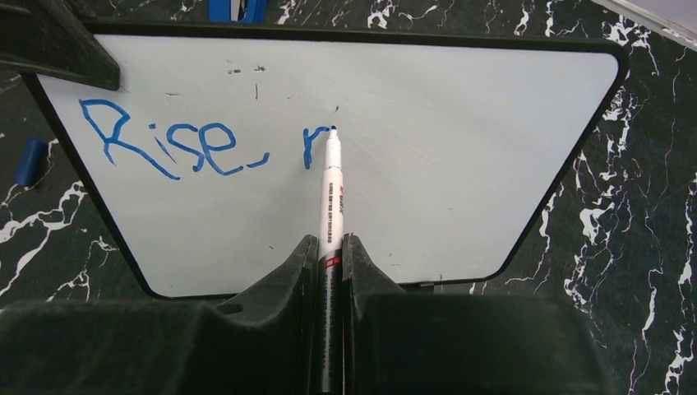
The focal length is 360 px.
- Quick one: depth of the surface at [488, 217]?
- about 25.9cm
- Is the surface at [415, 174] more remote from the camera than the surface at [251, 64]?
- yes
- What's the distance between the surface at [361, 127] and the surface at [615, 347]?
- about 36.7cm
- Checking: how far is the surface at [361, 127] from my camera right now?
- about 19.5cm
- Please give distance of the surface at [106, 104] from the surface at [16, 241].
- about 21.5cm
